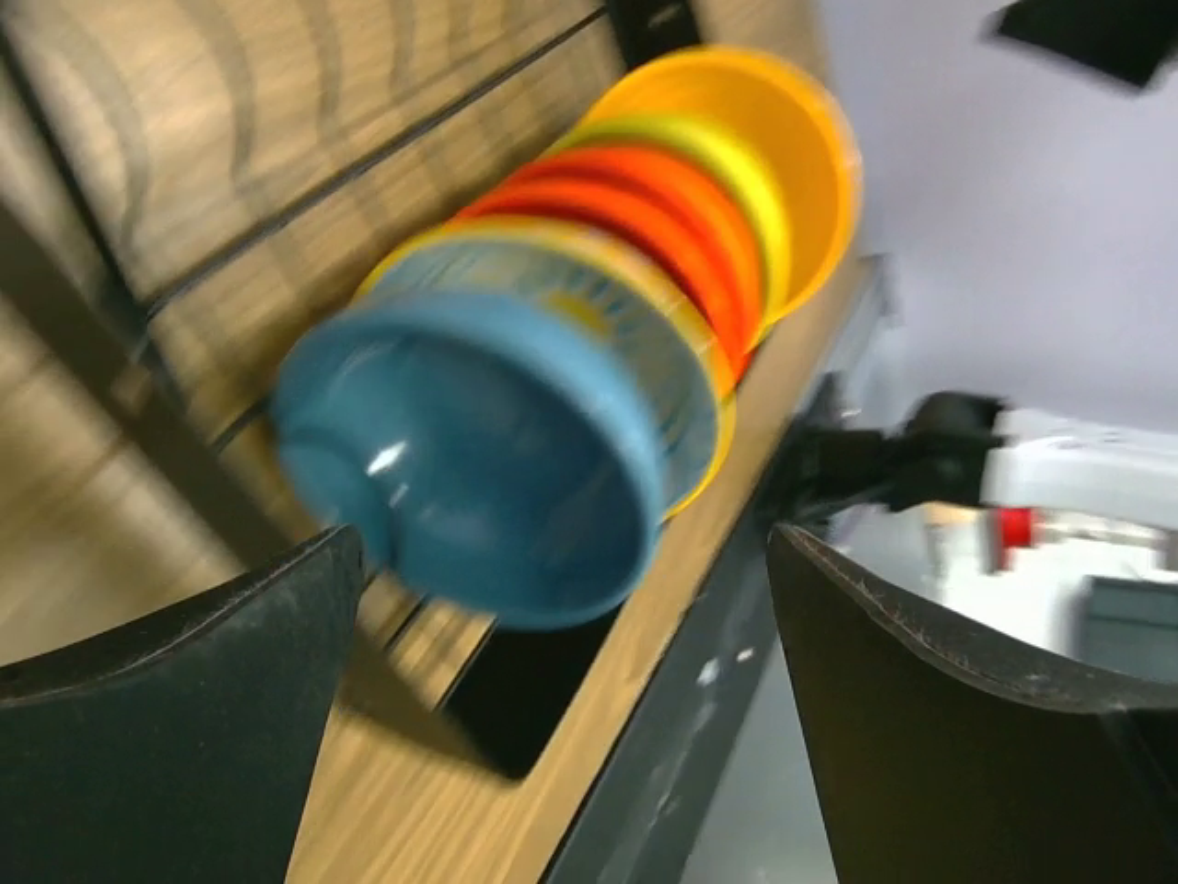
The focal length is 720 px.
In reality, the plain blue bowl is 4.3 inches wide.
The distance from the camera to the plain blue bowl is 8.7 inches.
